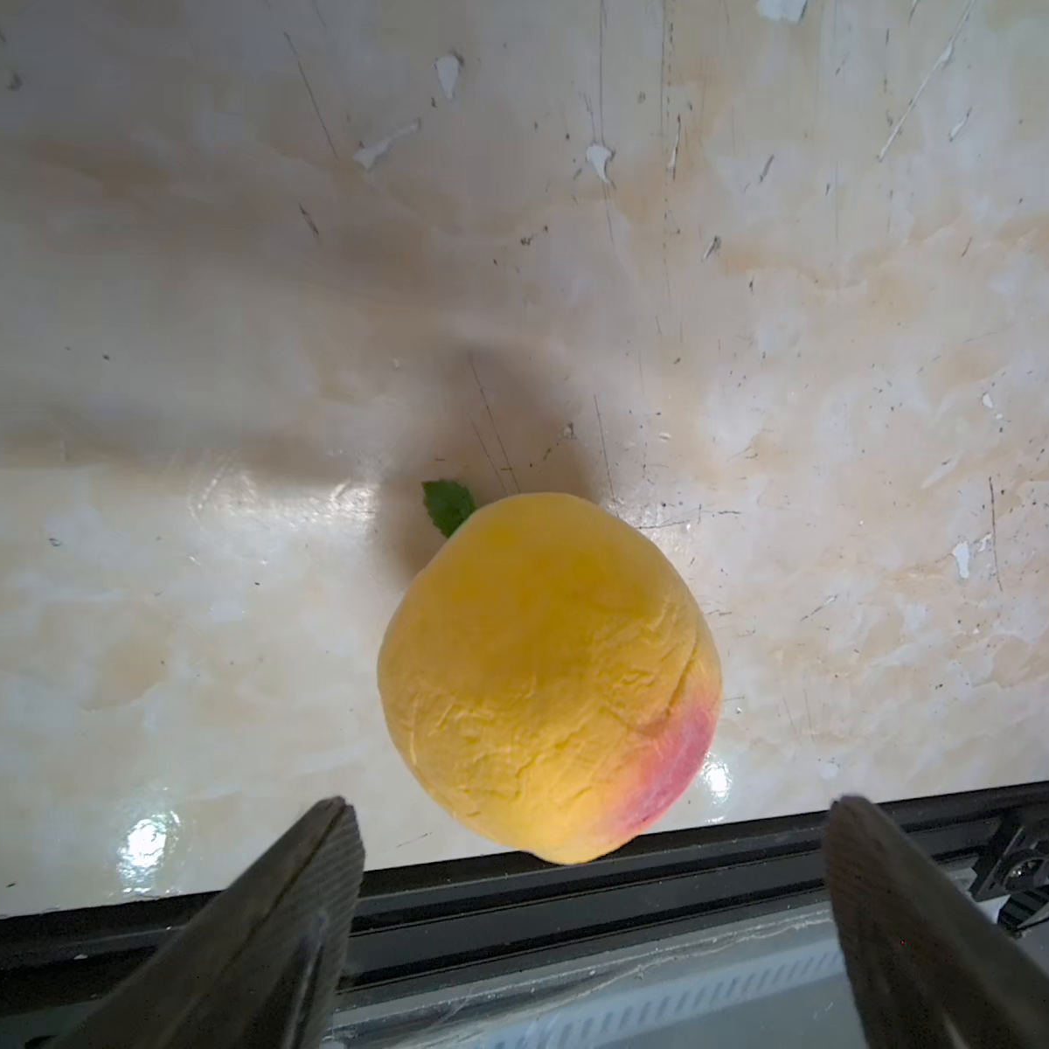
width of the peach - 0.069 m.
